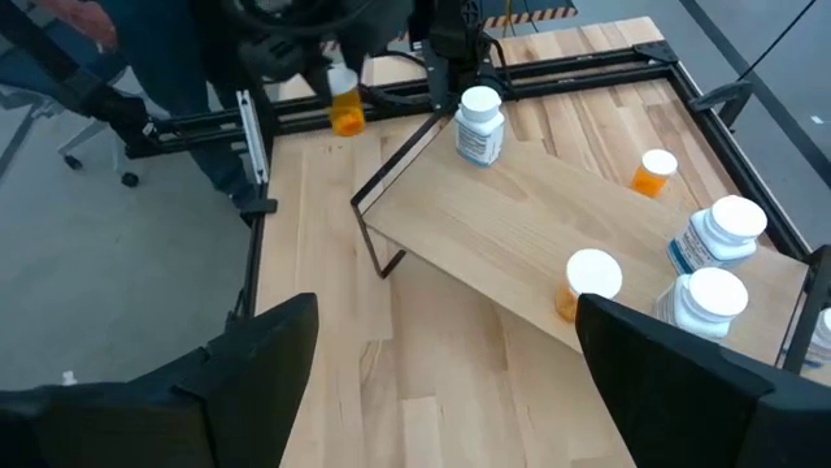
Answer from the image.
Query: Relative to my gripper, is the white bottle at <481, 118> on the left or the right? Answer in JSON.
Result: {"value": "right"}
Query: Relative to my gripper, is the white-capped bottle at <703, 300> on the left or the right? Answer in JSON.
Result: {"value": "right"}
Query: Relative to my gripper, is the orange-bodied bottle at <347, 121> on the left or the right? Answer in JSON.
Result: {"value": "left"}
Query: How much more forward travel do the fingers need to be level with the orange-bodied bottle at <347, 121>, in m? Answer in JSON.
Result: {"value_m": 0.417}
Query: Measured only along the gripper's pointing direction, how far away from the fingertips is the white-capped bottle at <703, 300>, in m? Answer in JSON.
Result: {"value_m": 0.179}
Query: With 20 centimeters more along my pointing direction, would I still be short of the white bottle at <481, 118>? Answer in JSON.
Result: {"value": true}
